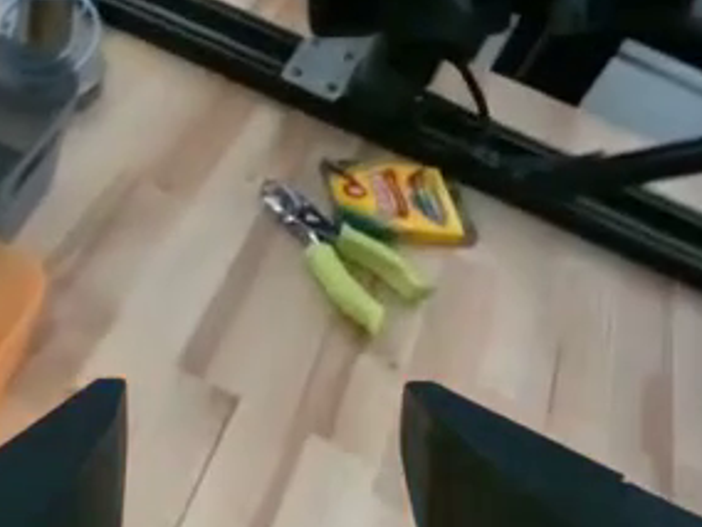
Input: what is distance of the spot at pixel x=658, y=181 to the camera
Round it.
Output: 79 centimetres.
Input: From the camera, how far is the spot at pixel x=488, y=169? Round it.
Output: 70 centimetres.
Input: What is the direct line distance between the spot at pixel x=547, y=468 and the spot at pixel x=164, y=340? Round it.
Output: 43 centimetres.
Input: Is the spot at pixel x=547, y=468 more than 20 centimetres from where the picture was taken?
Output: No.
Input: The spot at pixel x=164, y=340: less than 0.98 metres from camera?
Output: Yes.
